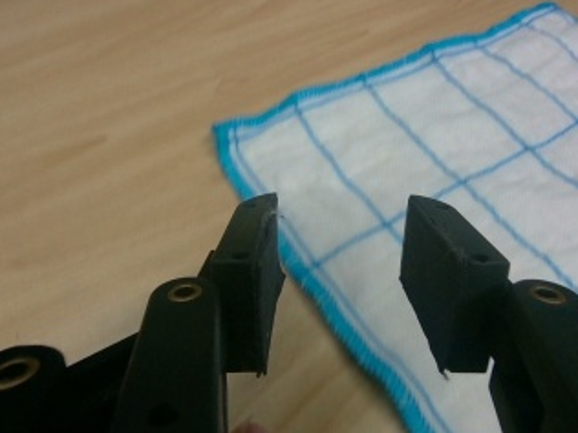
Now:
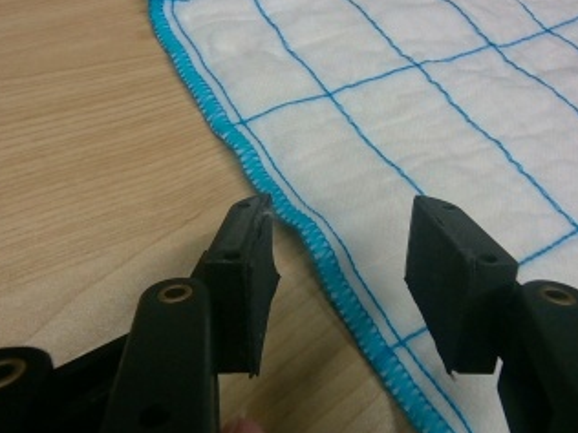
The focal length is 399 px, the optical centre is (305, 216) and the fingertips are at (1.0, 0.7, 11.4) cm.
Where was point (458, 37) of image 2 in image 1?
[496, 144]
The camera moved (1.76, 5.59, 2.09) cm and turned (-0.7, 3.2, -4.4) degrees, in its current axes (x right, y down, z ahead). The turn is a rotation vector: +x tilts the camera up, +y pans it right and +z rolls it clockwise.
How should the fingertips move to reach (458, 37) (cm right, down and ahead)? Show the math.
In image 1: (496, 144)
Lens distortion: small
Without the rotation = (496, 144) rotated by (0.7, -3.2, 4.4) degrees = (475, 155)
Parallax in y = 155 - 37 = 118 px
Pixels from centre = 155 - 216 = -61 px
Depth = (focal length * move down - pixels from centre * move ahead) / parallax = (399 * 5.59 - (-61) * 2.09) / 118 = (2230.41 - (-127.49)) / 118 = 2357.9 / 118 = 20.0 cm
Right of the camera = (x - centre x) * depth / focal length = (458 - 305) * 20.0 / 399 = 7.7 cm
Down from the camera = (y - centre y) * depth / focal length = (37 - 216) * 20.0 / 399 = -9.0 cm
Offset = (right, down, depth) - fingertips = (7.7, -9.0, 20.0) - (1.0, 0.7, 11.4) = (6.7, -9.7, 8.6) cm
Between the fingers? no
